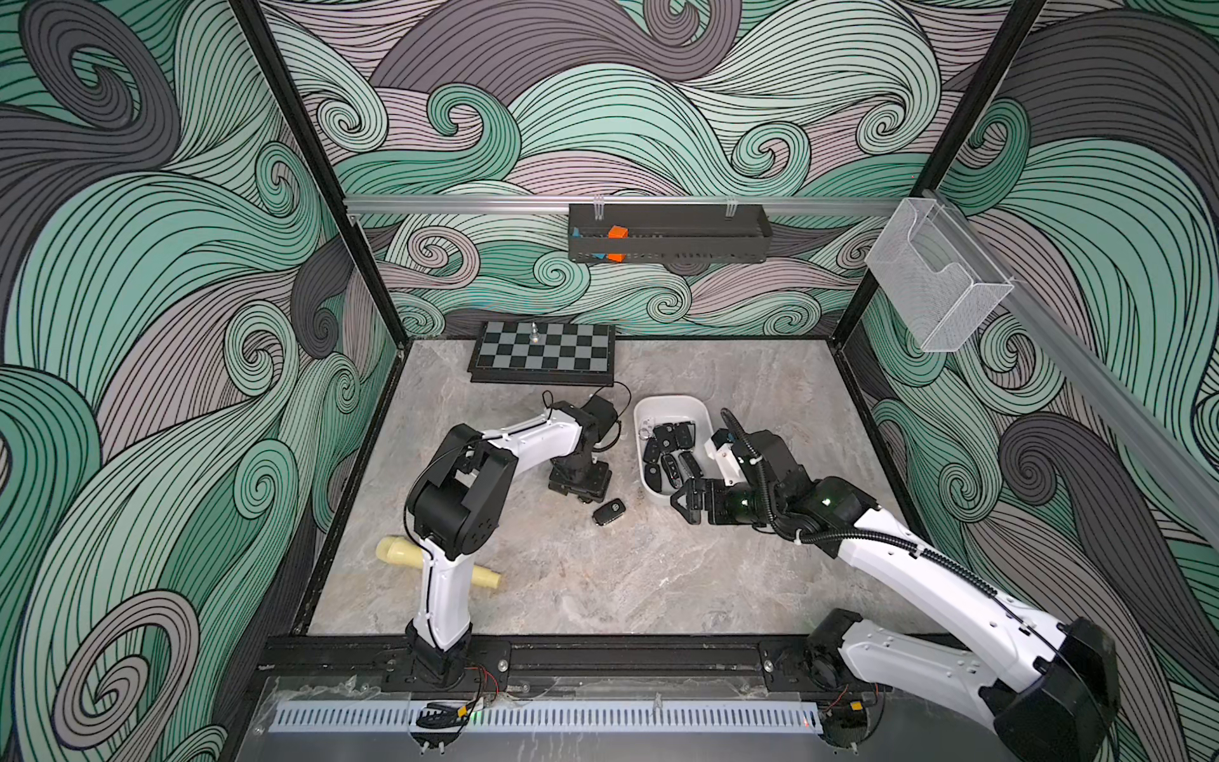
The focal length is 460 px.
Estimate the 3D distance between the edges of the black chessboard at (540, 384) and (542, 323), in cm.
17.4
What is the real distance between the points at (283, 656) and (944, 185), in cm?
147.1
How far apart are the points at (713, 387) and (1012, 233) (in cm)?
60.8
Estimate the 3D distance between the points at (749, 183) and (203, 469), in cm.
106.4
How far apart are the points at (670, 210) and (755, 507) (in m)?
0.620
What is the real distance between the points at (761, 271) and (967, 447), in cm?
55.2
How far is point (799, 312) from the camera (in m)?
1.231
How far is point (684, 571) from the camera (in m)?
0.853
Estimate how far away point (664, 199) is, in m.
0.963
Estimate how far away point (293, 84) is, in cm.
80.6
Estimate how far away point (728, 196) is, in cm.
96.8
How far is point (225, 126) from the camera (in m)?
0.697
